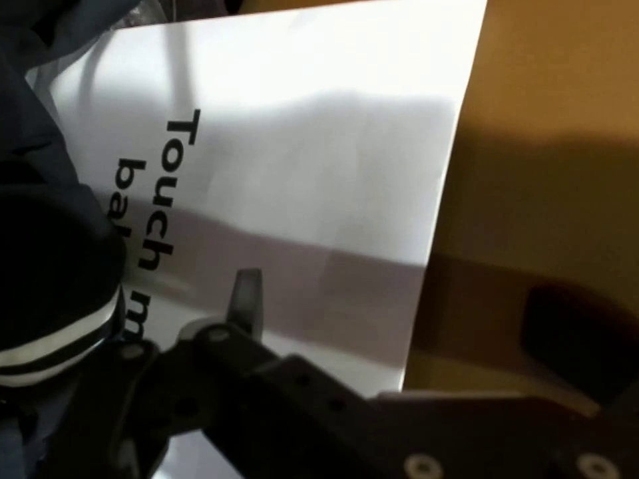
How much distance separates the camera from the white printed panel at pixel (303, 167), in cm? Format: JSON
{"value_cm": 19.4}
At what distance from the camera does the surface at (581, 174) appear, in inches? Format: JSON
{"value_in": 5.9}
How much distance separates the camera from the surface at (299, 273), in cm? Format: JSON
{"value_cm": 18.7}
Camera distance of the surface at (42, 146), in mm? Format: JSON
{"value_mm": 259}
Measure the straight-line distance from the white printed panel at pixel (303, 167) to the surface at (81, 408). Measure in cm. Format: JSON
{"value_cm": 12.7}
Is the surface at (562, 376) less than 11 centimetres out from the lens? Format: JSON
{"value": false}
